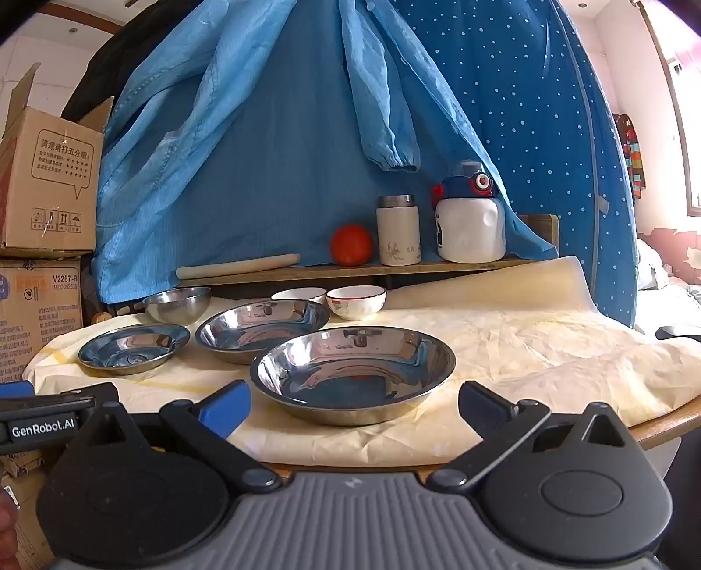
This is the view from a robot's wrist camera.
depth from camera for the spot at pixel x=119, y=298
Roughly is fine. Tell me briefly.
Somewhere near 44 centimetres.
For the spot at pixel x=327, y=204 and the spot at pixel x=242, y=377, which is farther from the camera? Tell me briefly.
Looks like the spot at pixel x=327, y=204.
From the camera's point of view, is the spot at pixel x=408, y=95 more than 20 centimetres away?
Yes.
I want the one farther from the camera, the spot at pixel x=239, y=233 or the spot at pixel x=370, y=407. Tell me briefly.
It's the spot at pixel x=239, y=233.
